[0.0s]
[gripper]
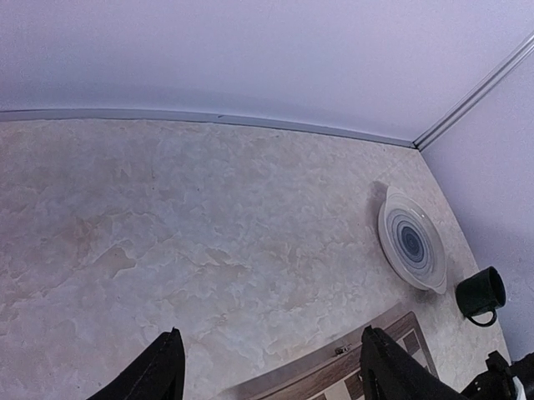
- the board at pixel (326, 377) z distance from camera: 11 in
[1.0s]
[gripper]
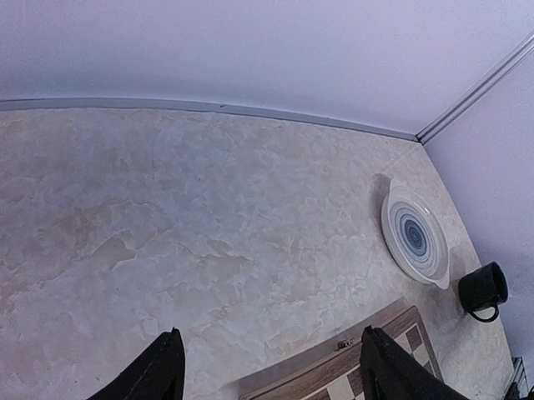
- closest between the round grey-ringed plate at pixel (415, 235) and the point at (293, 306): the point at (293, 306)
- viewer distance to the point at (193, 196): 13 in
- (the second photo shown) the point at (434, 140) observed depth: 31 in
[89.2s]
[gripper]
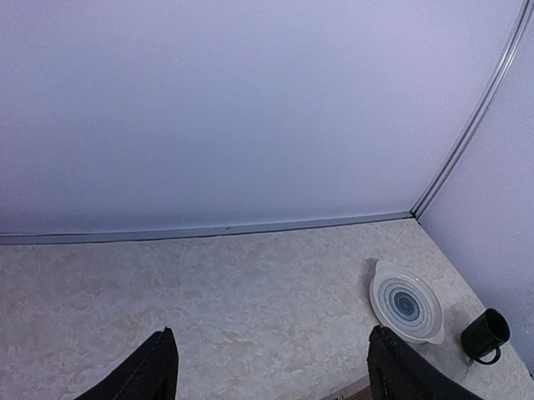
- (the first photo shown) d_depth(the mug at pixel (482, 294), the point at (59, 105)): 5 in
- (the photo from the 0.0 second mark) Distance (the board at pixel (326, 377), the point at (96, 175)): 13 in
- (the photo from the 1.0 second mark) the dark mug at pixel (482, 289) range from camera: 18 in
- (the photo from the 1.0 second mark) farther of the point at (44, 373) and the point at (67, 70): the point at (67, 70)
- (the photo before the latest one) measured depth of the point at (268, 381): 10 in
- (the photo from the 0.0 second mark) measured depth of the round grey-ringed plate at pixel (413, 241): 20 in
